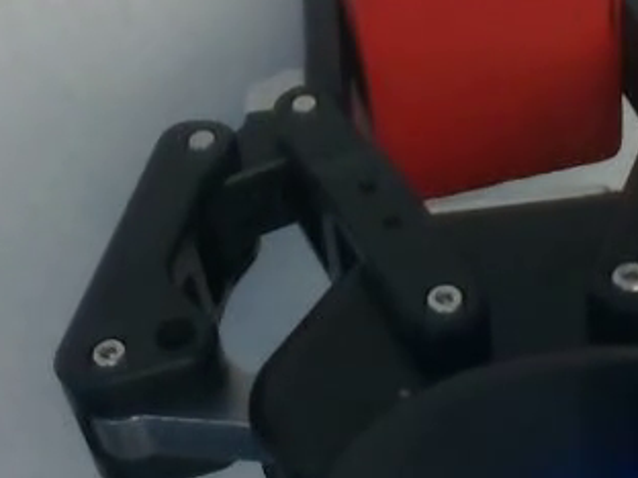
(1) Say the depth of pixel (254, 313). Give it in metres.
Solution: Looks like 0.359 metres.
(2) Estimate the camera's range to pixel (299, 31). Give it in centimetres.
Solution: Maybe 31.4 centimetres.
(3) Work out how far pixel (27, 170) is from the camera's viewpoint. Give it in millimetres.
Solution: It's about 318 millimetres away.
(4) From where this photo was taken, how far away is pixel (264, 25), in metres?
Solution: 0.311 metres, roughly.
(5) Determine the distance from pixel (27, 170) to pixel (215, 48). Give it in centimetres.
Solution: They're about 5.8 centimetres apart.
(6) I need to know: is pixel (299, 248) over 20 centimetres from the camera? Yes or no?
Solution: Yes.
